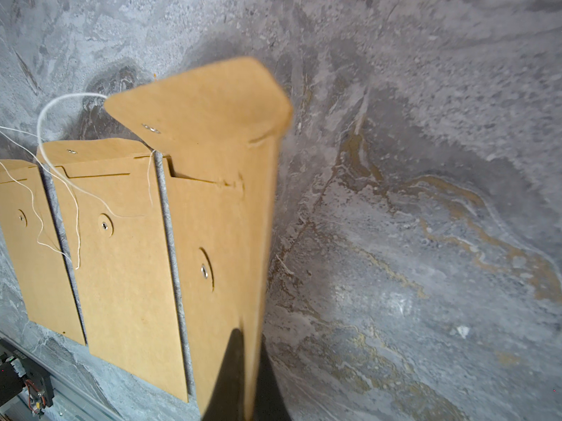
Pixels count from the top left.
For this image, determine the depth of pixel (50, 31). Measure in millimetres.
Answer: Looks like 198 mm.
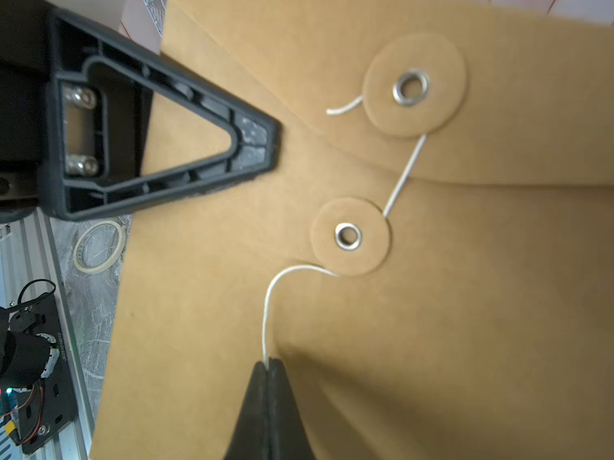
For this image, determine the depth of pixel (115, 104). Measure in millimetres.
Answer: Looks like 86 mm.
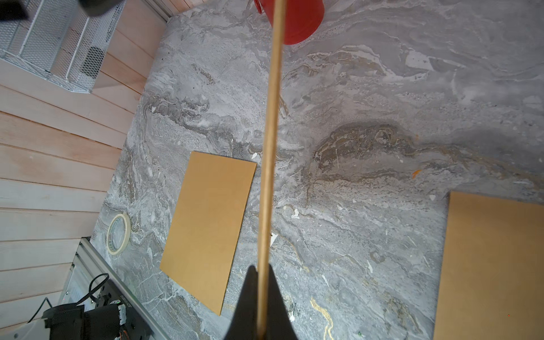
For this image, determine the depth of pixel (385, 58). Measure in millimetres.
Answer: Looks like 266 mm.
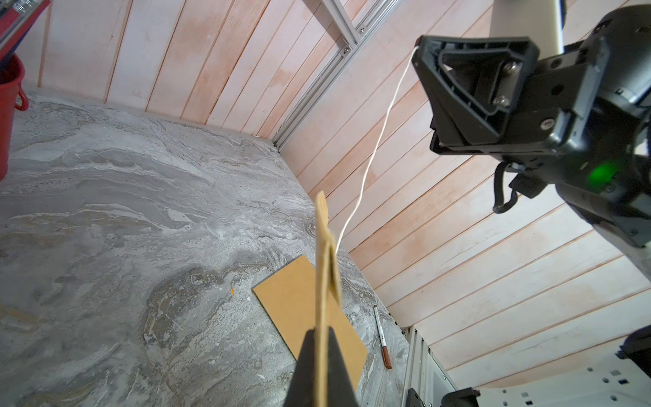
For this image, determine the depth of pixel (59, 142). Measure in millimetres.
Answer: Looks like 293 mm.
